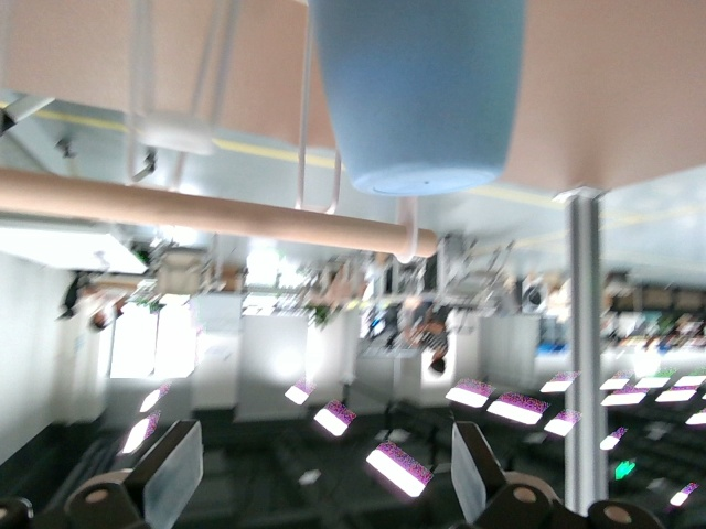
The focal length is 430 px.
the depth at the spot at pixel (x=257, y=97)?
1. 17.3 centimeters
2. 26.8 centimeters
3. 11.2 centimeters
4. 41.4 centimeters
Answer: 4. 41.4 centimeters
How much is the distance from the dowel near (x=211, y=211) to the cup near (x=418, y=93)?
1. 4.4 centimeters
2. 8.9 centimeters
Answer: 2. 8.9 centimeters
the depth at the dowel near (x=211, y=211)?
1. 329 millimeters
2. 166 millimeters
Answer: 2. 166 millimeters
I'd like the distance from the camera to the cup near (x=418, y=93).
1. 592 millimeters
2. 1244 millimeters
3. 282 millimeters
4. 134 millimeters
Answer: 4. 134 millimeters
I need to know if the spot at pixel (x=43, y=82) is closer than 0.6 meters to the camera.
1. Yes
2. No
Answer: 1. Yes
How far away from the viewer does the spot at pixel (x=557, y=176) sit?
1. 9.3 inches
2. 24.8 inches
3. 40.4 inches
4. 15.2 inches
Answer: 2. 24.8 inches
